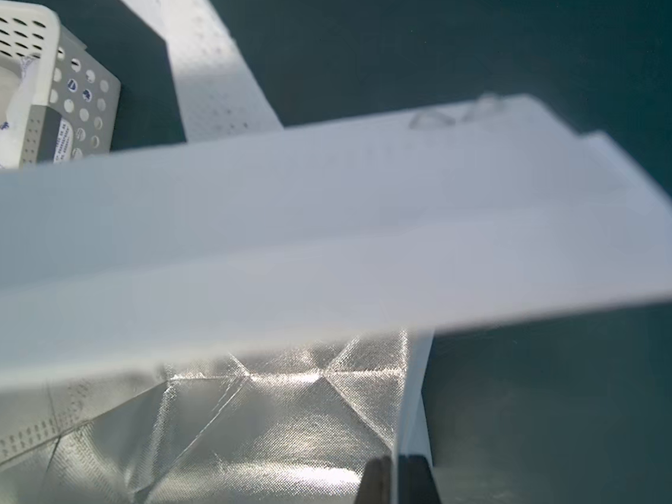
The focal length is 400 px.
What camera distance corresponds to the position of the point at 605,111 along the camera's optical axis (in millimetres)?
317

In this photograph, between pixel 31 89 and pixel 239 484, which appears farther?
pixel 31 89

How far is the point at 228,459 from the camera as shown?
33.3 cm

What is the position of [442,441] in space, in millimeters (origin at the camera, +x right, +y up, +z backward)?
(87, -141, -308)

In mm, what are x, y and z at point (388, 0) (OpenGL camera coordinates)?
(49, 209, -358)

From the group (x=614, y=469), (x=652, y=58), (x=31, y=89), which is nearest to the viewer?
(x=614, y=469)

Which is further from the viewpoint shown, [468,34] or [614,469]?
[468,34]

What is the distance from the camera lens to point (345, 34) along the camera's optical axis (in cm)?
36.0

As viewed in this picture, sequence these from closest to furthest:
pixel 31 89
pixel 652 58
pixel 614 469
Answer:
pixel 614 469 < pixel 652 58 < pixel 31 89

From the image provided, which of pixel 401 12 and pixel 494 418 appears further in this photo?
pixel 401 12

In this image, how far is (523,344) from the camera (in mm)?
307

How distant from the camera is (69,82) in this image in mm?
324

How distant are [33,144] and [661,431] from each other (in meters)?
0.508

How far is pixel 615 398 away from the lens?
0.291 m

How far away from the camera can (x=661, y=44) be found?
0.316m

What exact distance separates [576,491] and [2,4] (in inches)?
21.56

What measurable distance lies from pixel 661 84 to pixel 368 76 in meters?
0.249

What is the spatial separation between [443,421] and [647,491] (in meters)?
0.163

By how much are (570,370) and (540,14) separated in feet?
0.932

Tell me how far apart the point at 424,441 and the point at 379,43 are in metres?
0.317

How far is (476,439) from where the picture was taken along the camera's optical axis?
0.304 m

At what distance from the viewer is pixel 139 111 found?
1.249ft

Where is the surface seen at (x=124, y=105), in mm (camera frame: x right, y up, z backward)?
(-186, 122, -384)
